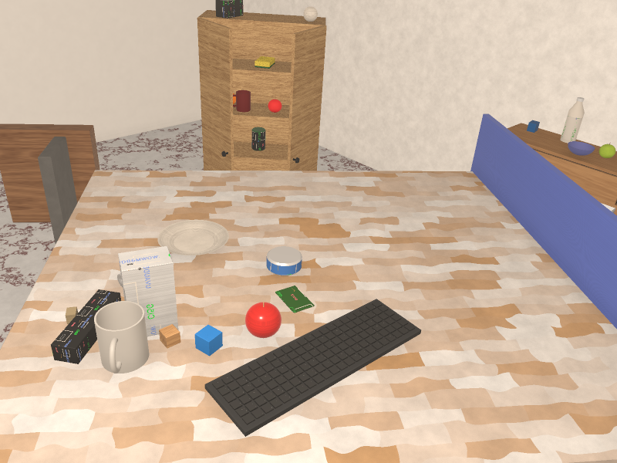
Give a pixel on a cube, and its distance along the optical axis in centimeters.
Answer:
[170, 336], 105.1 centimeters

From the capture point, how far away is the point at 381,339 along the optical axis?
1094 millimetres

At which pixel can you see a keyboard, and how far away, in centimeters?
(308,365), 101.9 centimeters

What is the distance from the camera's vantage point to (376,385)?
1.008 meters

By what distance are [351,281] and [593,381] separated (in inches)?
21.04

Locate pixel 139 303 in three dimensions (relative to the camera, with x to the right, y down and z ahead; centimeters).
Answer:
(-32.1, 13.7, 104.2)

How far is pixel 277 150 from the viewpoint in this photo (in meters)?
2.958

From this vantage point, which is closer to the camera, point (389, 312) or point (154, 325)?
point (154, 325)

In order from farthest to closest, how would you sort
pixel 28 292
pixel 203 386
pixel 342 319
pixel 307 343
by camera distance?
1. pixel 28 292
2. pixel 342 319
3. pixel 307 343
4. pixel 203 386

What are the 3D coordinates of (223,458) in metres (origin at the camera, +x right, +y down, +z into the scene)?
(-0.133, 0.355, 0.855)

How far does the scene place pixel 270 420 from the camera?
3.008ft

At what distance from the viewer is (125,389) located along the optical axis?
0.966 m

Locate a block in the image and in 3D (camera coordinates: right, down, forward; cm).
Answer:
(71, 313), at (-47.6, 16.5, 110.0)

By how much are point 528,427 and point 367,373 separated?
291mm

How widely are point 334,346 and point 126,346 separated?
387 mm

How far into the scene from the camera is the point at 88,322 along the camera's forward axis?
3.465 feet

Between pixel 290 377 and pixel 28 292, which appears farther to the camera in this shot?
pixel 28 292

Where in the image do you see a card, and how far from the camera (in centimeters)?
[295,299], 121.9 centimeters

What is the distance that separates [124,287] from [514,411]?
739mm

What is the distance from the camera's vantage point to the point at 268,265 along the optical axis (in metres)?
1.303

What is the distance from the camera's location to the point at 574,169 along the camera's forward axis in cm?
242.7
